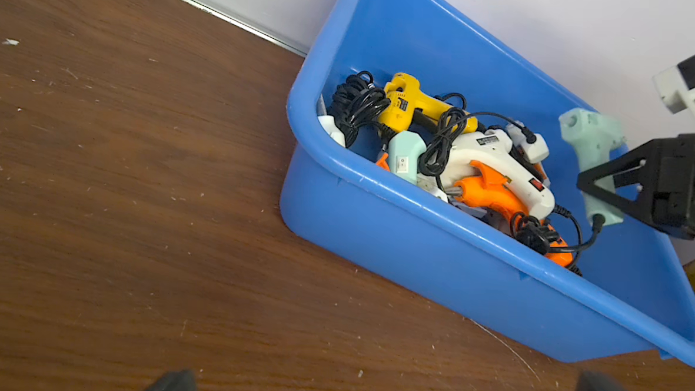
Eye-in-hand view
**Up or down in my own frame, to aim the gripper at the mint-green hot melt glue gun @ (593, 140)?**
down

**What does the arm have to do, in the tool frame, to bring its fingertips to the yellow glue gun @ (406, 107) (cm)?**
3.2 cm right, 5.9 cm down, 32.3 cm forward

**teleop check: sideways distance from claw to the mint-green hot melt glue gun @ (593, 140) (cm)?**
22.4 cm right

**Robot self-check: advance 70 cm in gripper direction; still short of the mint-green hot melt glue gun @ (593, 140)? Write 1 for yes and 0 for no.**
0

